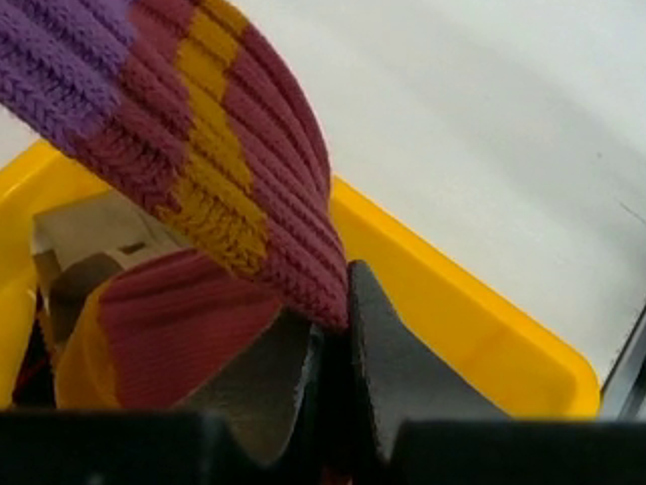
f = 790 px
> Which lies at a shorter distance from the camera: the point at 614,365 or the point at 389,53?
The closer one is the point at 614,365.
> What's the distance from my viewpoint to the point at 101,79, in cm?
It's 8.7 cm away.
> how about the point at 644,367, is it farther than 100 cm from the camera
no
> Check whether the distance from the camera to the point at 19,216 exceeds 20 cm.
yes
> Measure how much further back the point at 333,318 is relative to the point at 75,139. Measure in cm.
2.8 cm behind.
